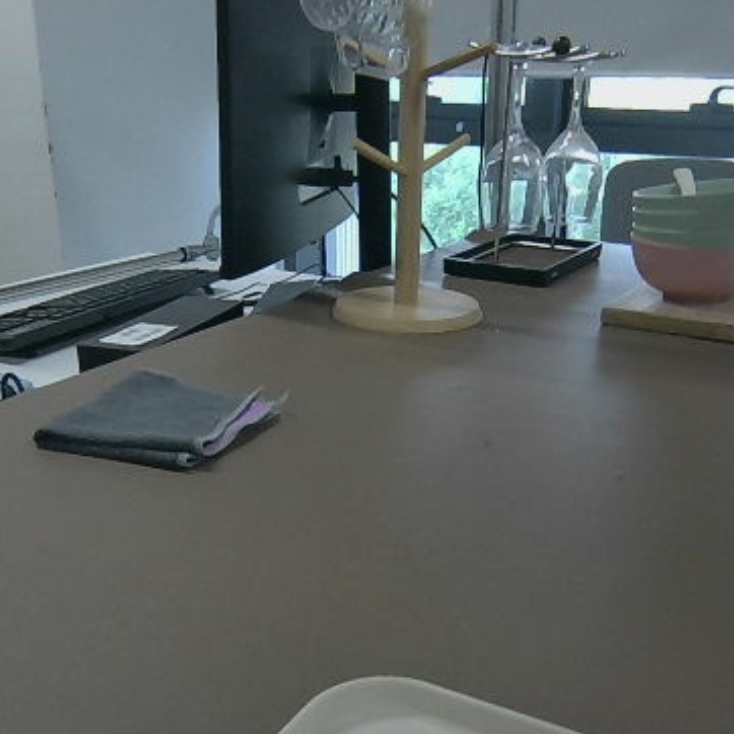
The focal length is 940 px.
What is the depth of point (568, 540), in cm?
50.4
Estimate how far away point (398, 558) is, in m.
0.486
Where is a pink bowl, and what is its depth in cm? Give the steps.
Position in the image: (690, 274)
Edge pixels: (695, 300), (699, 247)
Size in pixels = sqrt((699 - 695)^2 + (300 - 247)^2) = 53 px
Physical size ≈ 5.3 cm
Depth = focal length * physical size / size in pixels = 940 * 5.3 / 53 = 94.0 cm
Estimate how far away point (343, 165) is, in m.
1.241
